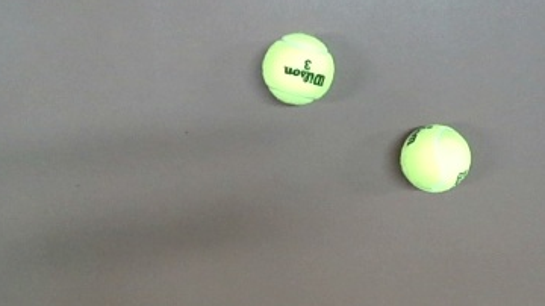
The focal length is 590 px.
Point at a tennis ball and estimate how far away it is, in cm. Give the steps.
Pixel: (295, 67)
Edges: (262, 68), (333, 68)
Size in the image = 333 - 262 = 71 px
Real size ~ 6.7 cm
Distance = focal length * real size / size in the image = 590 * 6.7 / 71 = 55.7 cm
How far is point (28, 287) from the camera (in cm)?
63.7
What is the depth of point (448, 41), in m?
0.604
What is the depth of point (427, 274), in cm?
64.6
